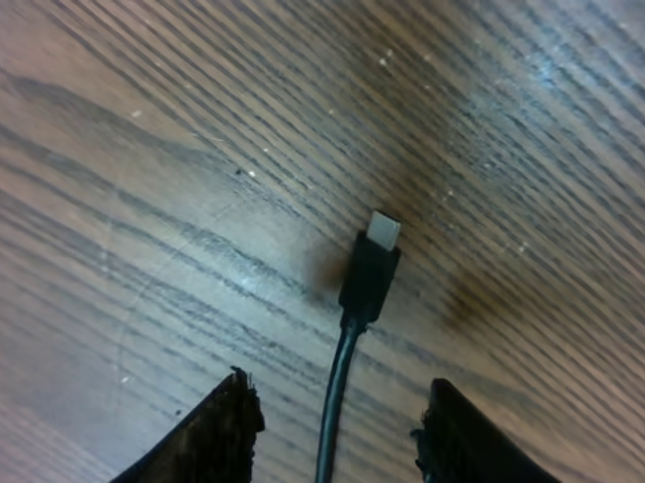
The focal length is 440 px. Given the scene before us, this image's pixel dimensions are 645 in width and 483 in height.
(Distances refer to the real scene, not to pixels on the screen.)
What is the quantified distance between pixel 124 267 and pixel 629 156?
0.439 ft

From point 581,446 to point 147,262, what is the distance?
13.4 centimetres

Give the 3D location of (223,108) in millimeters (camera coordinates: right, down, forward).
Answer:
(-24, -33, 108)

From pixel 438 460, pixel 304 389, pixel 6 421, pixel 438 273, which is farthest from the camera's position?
pixel 6 421

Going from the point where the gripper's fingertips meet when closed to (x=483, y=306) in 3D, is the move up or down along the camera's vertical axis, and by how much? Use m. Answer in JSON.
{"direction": "up", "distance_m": 0.018}

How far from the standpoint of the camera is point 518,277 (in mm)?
107

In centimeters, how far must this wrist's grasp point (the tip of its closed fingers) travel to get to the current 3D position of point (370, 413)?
4.0

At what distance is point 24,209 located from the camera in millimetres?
129

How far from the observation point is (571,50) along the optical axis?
3.47 inches

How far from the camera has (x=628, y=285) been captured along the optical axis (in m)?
0.102

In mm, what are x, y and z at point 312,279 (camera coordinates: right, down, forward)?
(-2, 10, 118)

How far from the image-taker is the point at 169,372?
5.49 inches

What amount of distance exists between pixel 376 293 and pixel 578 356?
0.056 metres

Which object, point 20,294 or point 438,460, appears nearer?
point 438,460

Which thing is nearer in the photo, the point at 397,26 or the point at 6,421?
the point at 397,26

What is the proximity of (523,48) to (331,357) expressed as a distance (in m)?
0.092

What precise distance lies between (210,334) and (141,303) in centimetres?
2.2

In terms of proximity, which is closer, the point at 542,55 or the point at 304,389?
the point at 542,55

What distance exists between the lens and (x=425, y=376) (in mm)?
121

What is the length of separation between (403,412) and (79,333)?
104 mm

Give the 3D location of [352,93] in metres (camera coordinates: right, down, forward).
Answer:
(0.007, -0.034, 0.100)

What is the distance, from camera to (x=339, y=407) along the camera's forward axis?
13.0cm

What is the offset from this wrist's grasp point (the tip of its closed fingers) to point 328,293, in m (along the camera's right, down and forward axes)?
(-0.003, -0.020, 0.024)

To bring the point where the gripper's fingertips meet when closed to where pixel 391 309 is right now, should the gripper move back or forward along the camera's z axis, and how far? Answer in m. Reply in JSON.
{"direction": "forward", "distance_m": 0.022}

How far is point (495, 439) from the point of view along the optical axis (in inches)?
2.52

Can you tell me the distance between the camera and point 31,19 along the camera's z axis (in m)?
0.110

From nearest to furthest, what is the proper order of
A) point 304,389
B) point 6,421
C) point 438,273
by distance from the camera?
point 438,273 < point 304,389 < point 6,421
